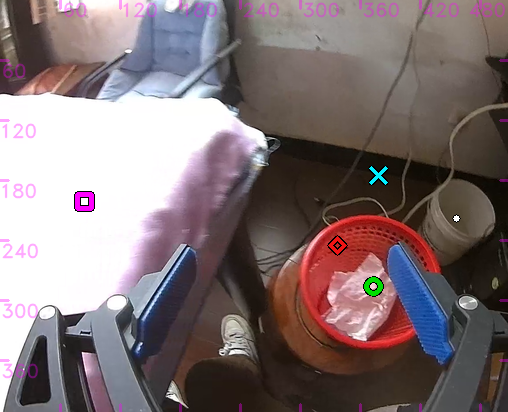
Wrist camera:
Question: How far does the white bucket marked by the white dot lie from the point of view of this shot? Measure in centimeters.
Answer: 84.8 cm or so.

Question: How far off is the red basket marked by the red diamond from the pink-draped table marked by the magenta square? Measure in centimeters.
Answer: About 36.9 cm.

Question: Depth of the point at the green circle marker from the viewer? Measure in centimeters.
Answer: Around 42.4 cm.

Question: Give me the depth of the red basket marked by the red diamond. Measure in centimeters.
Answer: Estimated at 43.2 cm.

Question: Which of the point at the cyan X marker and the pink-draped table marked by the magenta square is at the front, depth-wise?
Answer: Going with the pink-draped table marked by the magenta square.

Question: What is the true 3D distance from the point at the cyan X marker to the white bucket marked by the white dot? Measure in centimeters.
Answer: Close to 43.7 cm.

